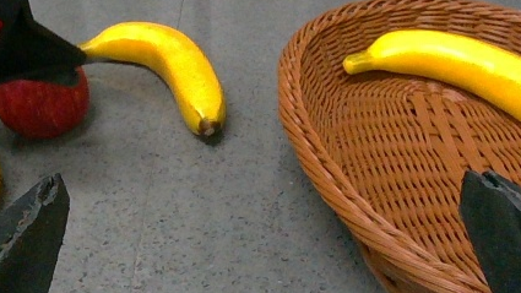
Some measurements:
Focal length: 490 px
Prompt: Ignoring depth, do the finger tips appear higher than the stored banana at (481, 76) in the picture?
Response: no

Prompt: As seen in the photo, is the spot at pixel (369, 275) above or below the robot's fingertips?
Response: below

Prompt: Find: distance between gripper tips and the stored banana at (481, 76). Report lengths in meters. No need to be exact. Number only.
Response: 0.34

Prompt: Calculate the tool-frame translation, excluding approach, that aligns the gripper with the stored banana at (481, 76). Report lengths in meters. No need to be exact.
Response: 0.20 to the right, then 0.12 down

